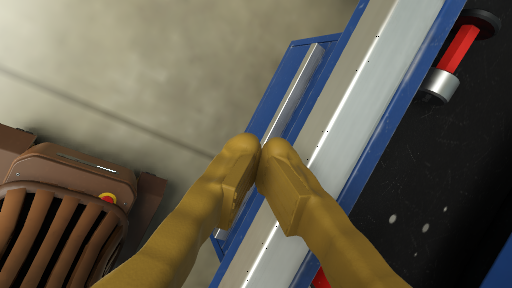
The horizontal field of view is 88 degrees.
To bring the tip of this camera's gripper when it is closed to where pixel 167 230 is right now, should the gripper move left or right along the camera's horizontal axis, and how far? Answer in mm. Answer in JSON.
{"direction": "left", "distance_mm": 26}

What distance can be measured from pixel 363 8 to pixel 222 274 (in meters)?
0.268

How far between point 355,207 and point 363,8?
19.9 centimetres

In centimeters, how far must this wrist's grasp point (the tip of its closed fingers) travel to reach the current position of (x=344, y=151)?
6.1

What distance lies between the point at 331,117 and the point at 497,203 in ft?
1.473

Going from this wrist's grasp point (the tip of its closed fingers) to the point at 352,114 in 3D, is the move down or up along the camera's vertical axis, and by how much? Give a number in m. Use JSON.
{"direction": "up", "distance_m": 0.025}

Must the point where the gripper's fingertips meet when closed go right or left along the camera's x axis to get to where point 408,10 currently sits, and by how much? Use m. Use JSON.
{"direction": "right", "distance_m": 0.088}

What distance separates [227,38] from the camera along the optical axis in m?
0.930

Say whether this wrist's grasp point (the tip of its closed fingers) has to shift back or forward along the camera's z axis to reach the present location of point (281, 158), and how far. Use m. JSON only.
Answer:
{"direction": "back", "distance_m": 0.019}

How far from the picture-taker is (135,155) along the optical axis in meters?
0.910

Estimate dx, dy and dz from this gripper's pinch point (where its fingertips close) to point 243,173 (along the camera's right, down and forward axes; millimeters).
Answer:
(-6, 4, -33)

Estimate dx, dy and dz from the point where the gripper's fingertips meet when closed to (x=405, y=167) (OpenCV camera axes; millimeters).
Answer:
(174, 20, 174)

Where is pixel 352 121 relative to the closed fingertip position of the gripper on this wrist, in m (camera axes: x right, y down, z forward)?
(0.058, -0.021, 0.024)

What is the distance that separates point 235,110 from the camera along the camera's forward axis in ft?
3.316

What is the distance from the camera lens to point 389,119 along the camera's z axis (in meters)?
0.168

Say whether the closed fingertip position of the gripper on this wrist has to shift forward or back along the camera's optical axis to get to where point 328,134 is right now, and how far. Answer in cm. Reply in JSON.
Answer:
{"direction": "forward", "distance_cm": 2.0}

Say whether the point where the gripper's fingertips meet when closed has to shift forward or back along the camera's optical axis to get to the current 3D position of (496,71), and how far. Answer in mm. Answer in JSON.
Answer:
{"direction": "forward", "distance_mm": 196}

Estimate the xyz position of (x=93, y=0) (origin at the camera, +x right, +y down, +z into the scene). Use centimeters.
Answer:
(-46.5, -41.1, 75.6)

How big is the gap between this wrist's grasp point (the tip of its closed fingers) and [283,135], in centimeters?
57.0

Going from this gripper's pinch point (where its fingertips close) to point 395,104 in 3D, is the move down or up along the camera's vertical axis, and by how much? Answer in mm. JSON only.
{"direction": "up", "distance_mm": 32}
